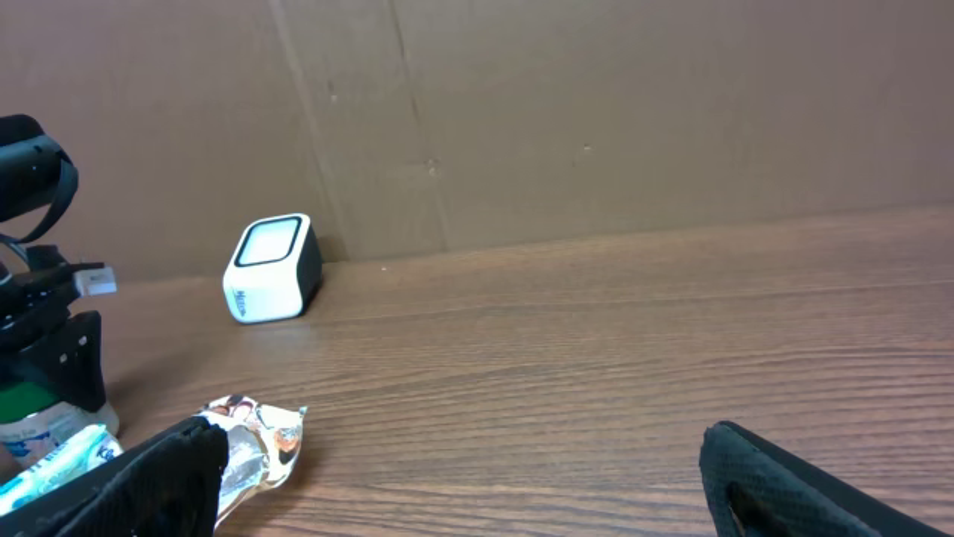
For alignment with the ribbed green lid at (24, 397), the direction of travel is left.
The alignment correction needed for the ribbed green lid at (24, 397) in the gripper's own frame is 0.320 m to the left and 0.155 m down.
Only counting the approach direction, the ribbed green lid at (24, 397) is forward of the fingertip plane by 0.197 m.
